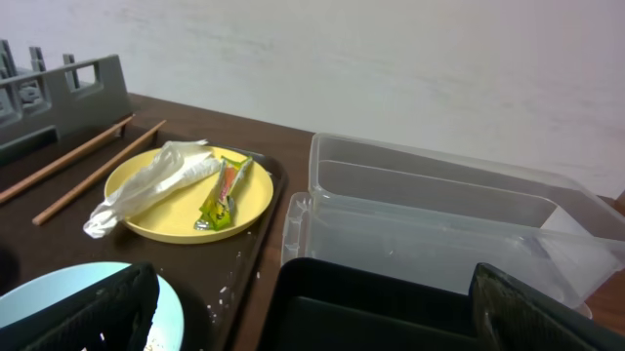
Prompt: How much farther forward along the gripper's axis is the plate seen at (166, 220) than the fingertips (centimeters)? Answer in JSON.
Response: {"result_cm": 21.4}

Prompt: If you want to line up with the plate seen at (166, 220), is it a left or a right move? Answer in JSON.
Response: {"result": "left"}

